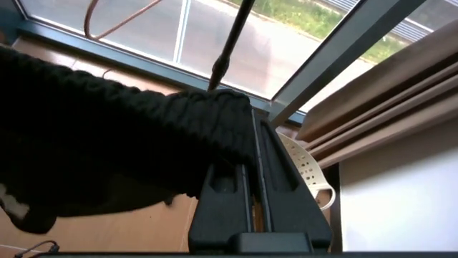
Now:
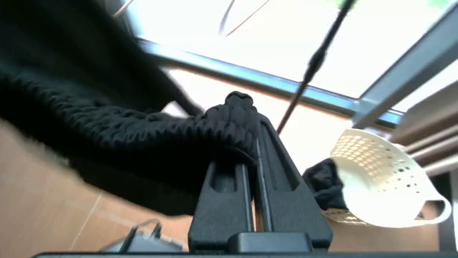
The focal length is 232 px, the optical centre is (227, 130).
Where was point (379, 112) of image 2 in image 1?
[289, 113]
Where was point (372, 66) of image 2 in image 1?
[281, 71]
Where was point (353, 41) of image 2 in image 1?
[265, 47]
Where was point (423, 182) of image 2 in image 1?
[318, 175]
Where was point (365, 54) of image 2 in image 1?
[275, 60]
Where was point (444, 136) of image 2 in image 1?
[333, 135]
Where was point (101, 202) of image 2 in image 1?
out of view
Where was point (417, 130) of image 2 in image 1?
[315, 130]
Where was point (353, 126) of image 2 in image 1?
hidden
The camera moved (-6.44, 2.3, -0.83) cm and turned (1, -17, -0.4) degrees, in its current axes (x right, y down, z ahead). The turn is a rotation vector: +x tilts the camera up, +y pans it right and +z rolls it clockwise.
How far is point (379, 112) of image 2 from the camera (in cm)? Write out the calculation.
In image 1: (289, 113)
Lens distortion: small
Without the rotation = (289, 113) rotated by (-1, 17, 0.4) degrees = (372, 116)
Parallax in x = 372 - 379 = -7 px, too small to triangulate
Depth ≈ 114.7 cm
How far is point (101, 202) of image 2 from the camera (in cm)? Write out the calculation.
In image 1: out of view, so can't triangulate
Depth ≈ 110.5 cm
